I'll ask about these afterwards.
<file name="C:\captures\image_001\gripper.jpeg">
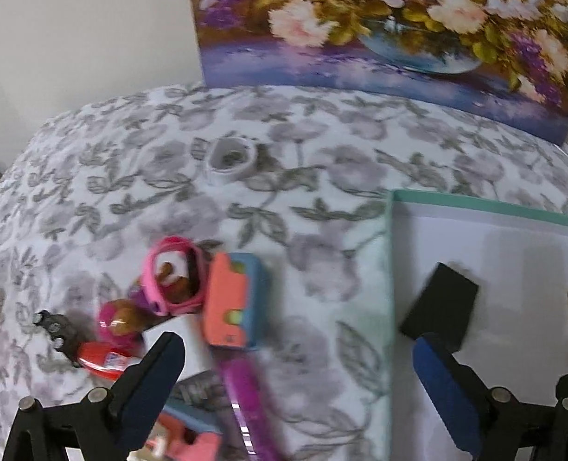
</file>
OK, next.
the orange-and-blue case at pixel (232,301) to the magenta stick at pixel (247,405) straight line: 71 mm
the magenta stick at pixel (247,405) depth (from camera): 155 mm
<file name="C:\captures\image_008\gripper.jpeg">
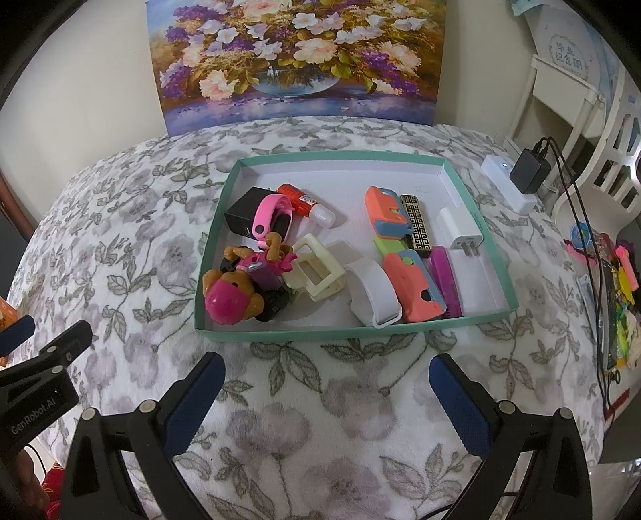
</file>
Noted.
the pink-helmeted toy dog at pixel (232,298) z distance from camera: 159 mm
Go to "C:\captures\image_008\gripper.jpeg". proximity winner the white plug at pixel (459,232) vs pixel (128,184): The white plug at pixel (459,232)
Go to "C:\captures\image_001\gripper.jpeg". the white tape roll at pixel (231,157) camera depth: 292 mm
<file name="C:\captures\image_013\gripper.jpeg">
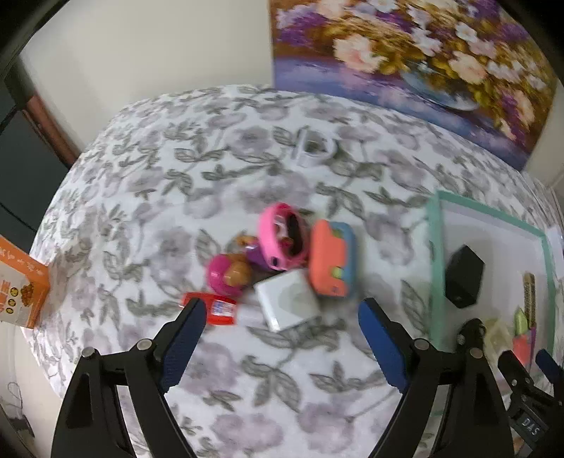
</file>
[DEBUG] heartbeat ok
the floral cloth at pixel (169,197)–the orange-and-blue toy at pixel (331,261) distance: 214 mm
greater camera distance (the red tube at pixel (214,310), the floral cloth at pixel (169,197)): The floral cloth
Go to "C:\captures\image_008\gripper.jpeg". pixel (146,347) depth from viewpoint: 194 mm
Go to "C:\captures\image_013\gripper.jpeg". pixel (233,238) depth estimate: 219 mm
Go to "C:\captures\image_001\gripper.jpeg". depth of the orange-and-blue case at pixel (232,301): 186 mm
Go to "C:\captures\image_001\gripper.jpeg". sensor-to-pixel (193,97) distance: 383 mm
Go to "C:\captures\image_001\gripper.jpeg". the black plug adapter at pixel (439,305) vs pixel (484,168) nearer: The black plug adapter at pixel (439,305)
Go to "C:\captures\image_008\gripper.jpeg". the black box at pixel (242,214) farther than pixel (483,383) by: 51 mm
